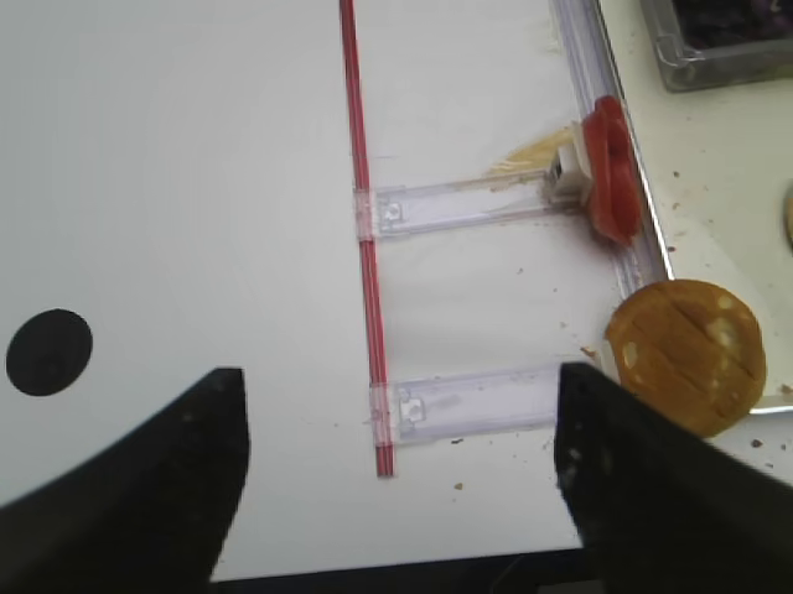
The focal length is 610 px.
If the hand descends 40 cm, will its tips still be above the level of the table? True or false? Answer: False.
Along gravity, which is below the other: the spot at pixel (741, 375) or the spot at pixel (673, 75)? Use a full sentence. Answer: Of the spot at pixel (741, 375) and the spot at pixel (673, 75), the spot at pixel (673, 75) is lower.
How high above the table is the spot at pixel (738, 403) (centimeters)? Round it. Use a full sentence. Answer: Relative to the table, the height of the spot at pixel (738, 403) is 6 cm.
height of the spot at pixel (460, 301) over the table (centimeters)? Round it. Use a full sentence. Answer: Relative to the table, the height of the spot at pixel (460, 301) is 0 cm.
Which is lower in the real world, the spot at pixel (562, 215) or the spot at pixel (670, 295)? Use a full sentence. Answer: Of the spot at pixel (562, 215) and the spot at pixel (670, 295), the spot at pixel (562, 215) is lower.
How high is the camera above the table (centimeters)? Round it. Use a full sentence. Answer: The lens's height over the table is 39 cm.
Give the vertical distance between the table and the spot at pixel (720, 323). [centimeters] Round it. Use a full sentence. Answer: The spot at pixel (720, 323) is 6 cm above the table.
